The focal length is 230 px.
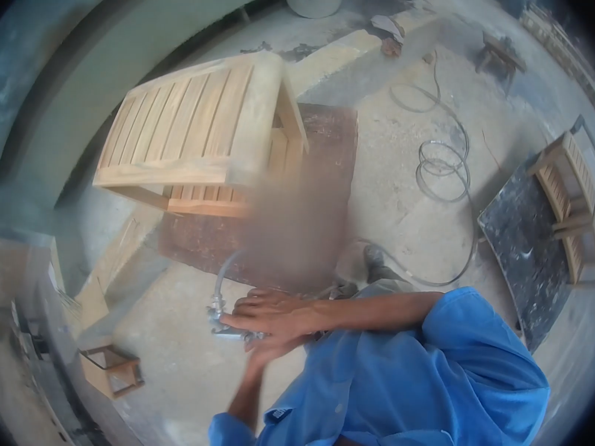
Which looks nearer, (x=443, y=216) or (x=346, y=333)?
(x=346, y=333)

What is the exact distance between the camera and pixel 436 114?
1429mm

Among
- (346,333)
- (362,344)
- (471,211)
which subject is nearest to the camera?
(362,344)

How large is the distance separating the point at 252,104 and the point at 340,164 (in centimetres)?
48.1

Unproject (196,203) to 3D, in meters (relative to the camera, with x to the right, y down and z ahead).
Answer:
(-0.331, -0.064, 0.697)

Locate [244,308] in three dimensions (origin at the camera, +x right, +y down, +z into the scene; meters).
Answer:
(-0.088, 0.143, 0.355)

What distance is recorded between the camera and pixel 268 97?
1.178ft

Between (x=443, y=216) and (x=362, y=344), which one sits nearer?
(x=362, y=344)

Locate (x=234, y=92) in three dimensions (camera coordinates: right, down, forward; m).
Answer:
(-0.113, -0.239, 0.357)

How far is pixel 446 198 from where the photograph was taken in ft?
4.224

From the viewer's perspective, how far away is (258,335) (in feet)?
1.088

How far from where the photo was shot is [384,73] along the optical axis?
56.20 inches

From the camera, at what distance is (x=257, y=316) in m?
0.332

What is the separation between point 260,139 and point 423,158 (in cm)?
139.4

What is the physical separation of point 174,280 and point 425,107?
237.5cm

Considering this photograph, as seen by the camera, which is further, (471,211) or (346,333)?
(471,211)

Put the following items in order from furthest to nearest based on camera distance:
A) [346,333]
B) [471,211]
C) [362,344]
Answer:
[471,211]
[346,333]
[362,344]

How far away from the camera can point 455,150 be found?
4.412 ft

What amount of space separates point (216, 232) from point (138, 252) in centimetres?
72.9

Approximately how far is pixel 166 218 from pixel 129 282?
0.878 m

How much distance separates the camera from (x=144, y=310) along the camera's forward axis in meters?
1.586

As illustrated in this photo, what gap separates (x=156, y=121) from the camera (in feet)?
1.264

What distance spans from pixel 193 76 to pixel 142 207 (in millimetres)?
968
